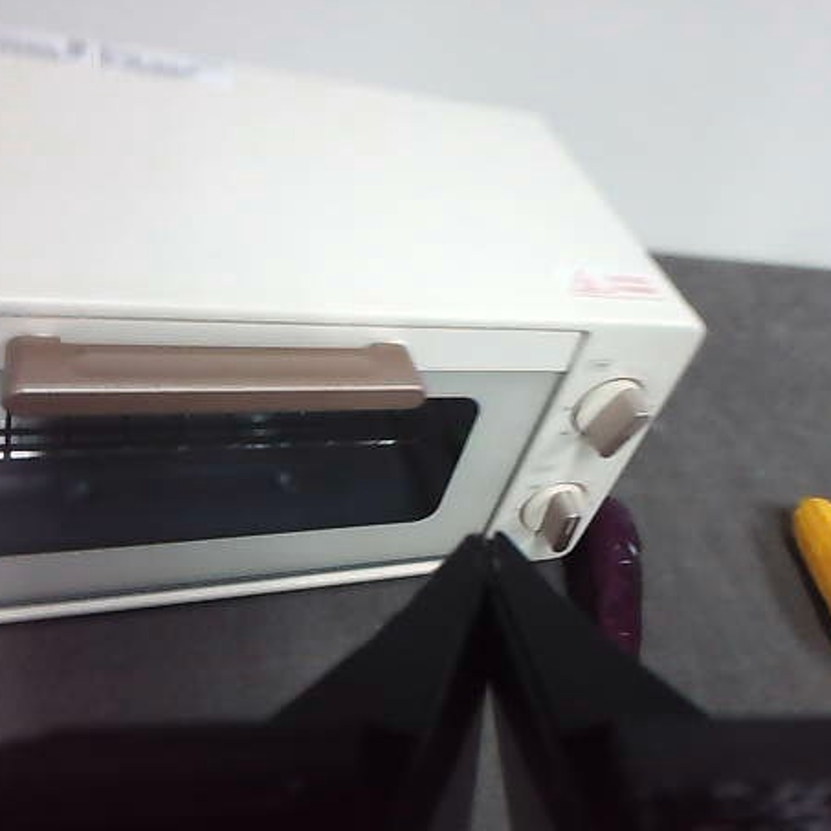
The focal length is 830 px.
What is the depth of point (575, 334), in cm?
34.8
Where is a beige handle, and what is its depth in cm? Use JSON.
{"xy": [54, 376], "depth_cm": 25.7}
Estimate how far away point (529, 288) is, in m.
0.348
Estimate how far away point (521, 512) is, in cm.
43.4
